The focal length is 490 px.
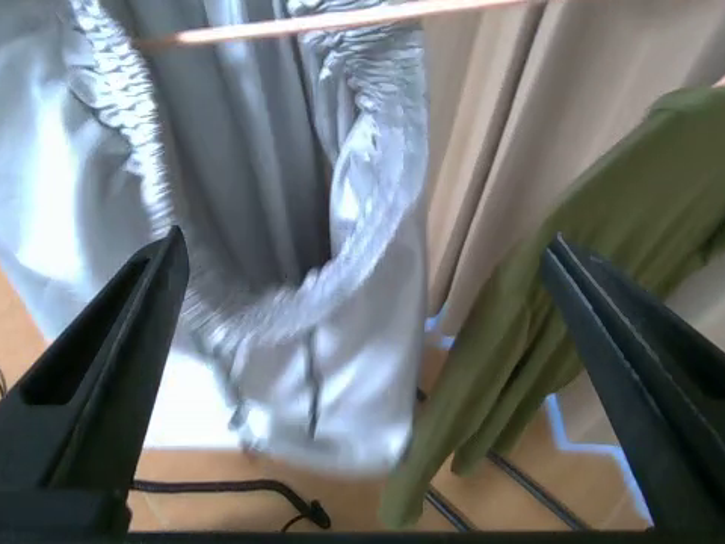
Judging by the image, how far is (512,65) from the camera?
615mm

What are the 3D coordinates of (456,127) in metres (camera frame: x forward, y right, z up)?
(0.754, 0.142, 0.219)

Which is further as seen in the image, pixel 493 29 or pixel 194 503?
pixel 194 503

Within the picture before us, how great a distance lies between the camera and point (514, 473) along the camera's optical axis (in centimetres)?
103.2

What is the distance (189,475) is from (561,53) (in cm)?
103.7

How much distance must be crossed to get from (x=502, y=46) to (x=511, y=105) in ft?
0.249

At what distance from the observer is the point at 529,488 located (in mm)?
1017

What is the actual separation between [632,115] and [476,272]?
1.380ft

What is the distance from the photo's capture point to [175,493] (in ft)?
3.365

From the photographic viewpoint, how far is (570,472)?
1042 mm

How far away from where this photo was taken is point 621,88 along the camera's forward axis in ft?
1.854

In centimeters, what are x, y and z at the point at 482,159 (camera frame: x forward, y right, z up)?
(75.5, 18.1, 17.0)

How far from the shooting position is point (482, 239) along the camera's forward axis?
865 mm

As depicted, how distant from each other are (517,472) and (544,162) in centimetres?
66.3

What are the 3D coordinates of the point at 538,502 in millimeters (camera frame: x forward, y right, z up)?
(1013, 356, -468)

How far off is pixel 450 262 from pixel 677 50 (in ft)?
1.807

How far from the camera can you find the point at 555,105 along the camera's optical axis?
0.616 metres

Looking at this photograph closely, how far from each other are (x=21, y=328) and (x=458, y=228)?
1.146 metres

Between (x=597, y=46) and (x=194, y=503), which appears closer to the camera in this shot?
(x=597, y=46)

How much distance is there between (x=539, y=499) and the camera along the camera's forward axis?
101.0 centimetres
